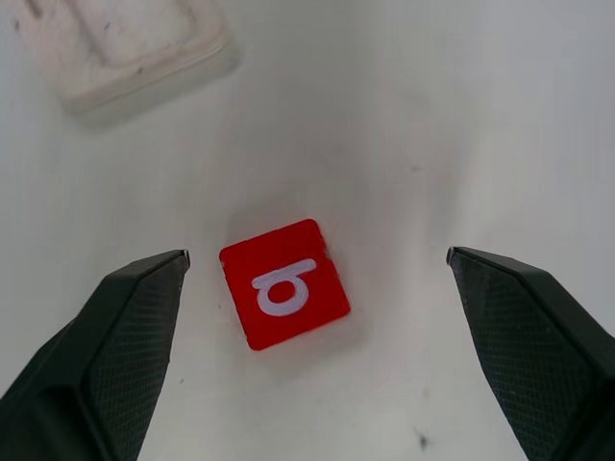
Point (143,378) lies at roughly 7 centimeters from the camera.
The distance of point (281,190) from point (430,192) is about 5 centimeters.
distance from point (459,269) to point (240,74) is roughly 10 centimeters
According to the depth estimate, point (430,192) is 14 centimeters from the camera.
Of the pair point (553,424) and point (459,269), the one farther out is point (459,269).
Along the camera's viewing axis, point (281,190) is 13 centimeters out.
